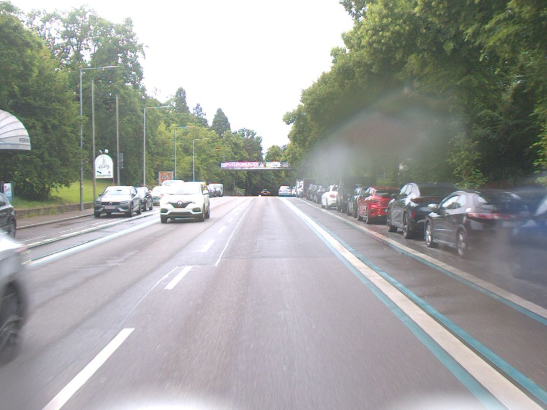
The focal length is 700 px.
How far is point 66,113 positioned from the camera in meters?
38.9

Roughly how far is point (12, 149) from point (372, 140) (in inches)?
1018

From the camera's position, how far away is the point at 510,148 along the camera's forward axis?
36.6 m

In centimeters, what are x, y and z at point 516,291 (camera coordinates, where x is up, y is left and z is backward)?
(-119, -349, -997)

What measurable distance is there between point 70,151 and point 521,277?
105 feet

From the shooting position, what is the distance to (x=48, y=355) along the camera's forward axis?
671cm

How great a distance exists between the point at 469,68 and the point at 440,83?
5.07 feet

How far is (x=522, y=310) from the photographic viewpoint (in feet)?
28.2

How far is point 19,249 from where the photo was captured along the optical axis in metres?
6.64

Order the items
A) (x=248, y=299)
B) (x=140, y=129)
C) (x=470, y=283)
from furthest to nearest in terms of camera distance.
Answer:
(x=140, y=129)
(x=470, y=283)
(x=248, y=299)

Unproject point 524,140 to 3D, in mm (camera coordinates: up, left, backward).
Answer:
(3226, -13236, -36420)

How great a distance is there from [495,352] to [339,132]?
50.7 meters

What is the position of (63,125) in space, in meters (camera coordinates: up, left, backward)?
(4.19, 11.46, -38.98)

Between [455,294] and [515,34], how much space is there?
414 inches

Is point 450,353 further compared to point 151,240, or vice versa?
point 151,240

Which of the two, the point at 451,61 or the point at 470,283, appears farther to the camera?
the point at 451,61

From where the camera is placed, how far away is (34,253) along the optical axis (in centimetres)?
689

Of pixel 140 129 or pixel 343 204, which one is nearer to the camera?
pixel 343 204

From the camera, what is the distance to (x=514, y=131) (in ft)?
124

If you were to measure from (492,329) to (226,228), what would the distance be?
17373 mm

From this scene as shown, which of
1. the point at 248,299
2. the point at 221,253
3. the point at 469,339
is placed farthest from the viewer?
the point at 221,253

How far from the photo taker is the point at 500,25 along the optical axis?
1820cm

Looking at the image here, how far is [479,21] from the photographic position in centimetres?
1905
